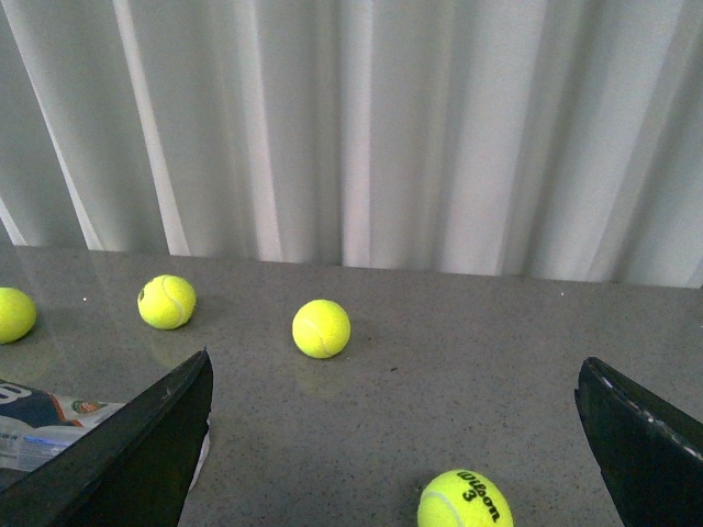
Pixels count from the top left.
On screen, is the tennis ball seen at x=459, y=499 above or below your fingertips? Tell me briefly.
In the photo, the tennis ball seen at x=459, y=499 is below the fingertips.
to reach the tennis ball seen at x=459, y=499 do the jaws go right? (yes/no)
Yes.
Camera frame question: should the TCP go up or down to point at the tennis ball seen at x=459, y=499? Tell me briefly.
Needs to go down.
